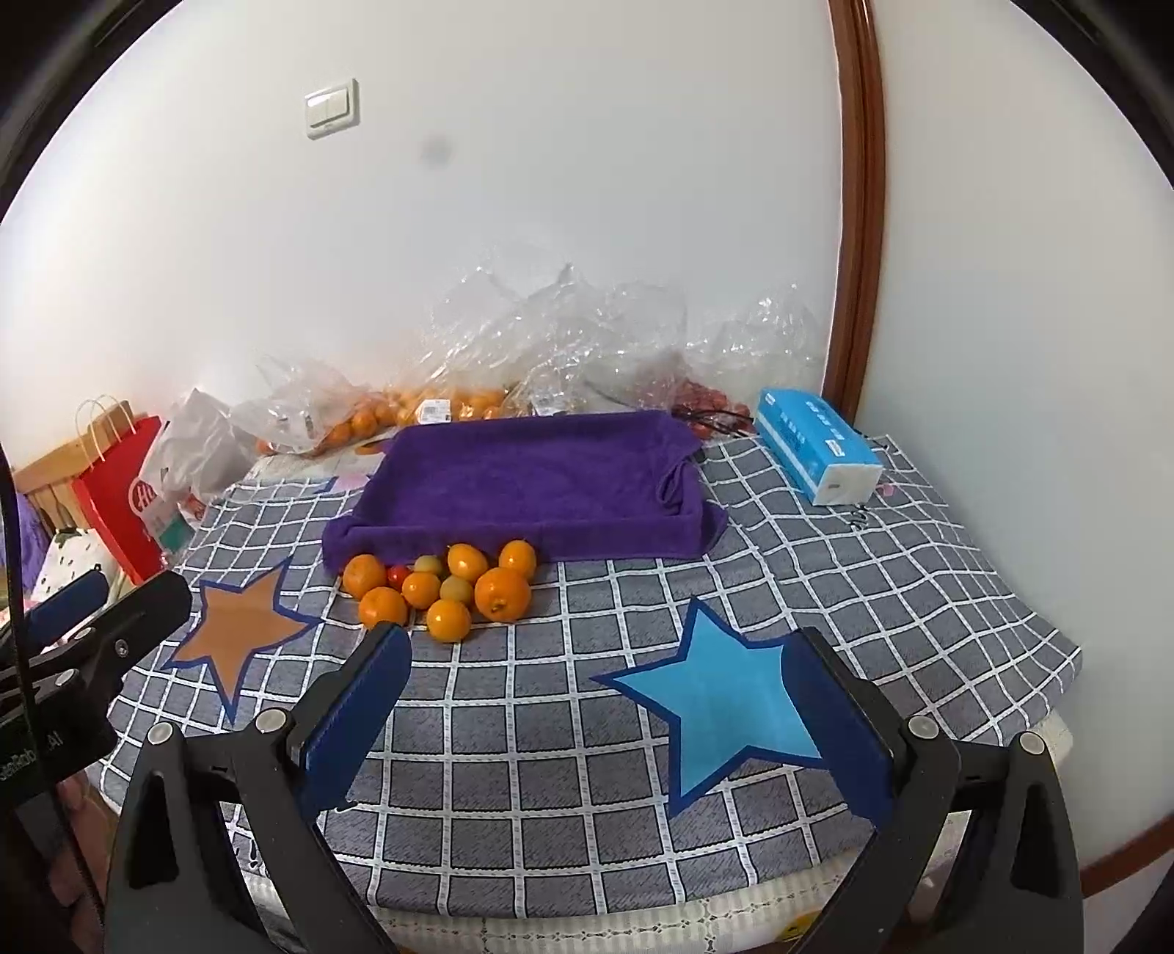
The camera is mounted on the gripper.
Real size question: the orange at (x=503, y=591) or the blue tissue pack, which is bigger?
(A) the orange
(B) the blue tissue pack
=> B
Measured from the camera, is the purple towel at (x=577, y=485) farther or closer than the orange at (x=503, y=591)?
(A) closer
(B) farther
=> B
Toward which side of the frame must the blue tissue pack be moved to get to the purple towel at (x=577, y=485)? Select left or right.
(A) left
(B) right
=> A
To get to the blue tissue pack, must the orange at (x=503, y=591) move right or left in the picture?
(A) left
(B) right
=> B
